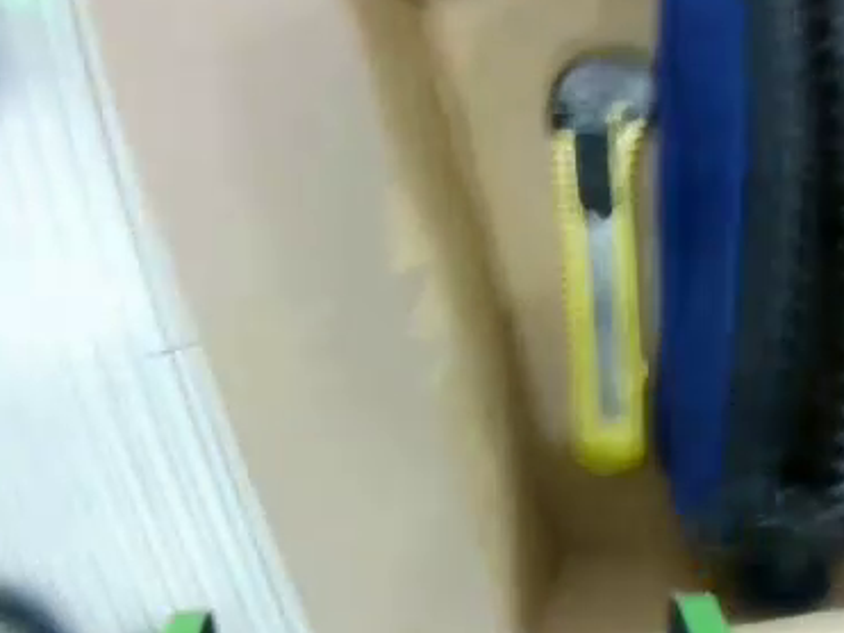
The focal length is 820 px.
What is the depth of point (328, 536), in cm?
35.3
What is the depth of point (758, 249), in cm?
18.2
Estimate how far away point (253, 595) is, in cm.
53.6
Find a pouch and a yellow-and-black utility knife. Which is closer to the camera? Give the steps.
Pouch: at (795, 210), depth ≈ 17.6 cm
Yellow-and-black utility knife: at (601, 310), depth ≈ 29.2 cm
Depths: 17.6 < 29.2
Answer: pouch
